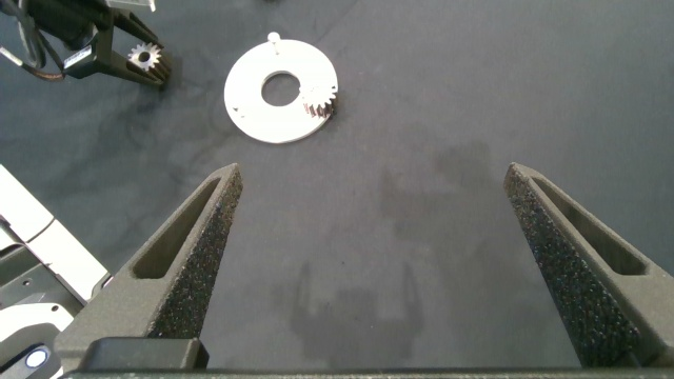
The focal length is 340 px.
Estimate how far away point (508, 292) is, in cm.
34.6
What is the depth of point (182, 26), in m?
0.460
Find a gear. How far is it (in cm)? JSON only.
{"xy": [319, 96], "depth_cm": 39.1}
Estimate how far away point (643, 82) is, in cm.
39.5
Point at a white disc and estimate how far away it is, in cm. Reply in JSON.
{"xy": [275, 124], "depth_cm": 40.3}
